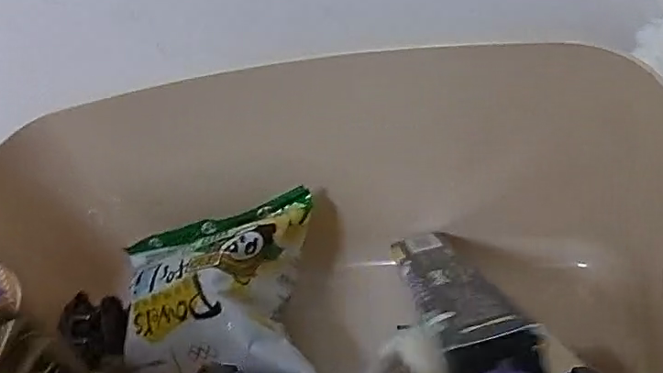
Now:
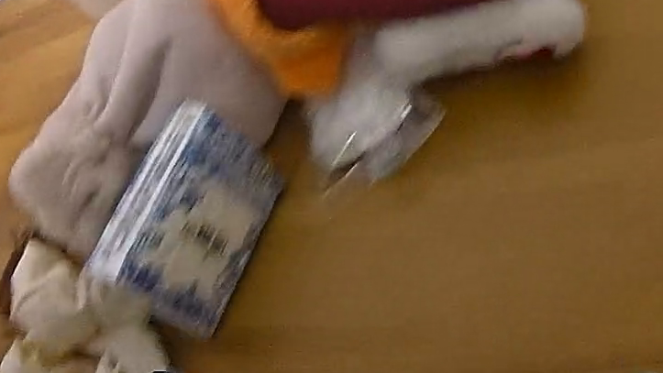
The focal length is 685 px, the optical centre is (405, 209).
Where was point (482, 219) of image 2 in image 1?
out of view
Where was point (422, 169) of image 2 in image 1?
out of view
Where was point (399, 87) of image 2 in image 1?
out of view
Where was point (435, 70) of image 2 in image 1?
out of view
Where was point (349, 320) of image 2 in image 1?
out of view
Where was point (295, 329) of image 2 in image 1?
out of view
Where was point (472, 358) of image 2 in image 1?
out of view
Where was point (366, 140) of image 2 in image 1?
out of view
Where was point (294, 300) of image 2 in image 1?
out of view
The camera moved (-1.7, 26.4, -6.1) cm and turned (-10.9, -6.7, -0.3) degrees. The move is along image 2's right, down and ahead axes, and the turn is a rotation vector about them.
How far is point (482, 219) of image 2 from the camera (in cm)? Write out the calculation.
Match in image 1: out of view, so can't triangulate
Depth by eye: about 21.1 cm
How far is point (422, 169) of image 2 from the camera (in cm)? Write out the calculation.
Match in image 1: out of view, so can't triangulate
Depth by eye: about 22.6 cm
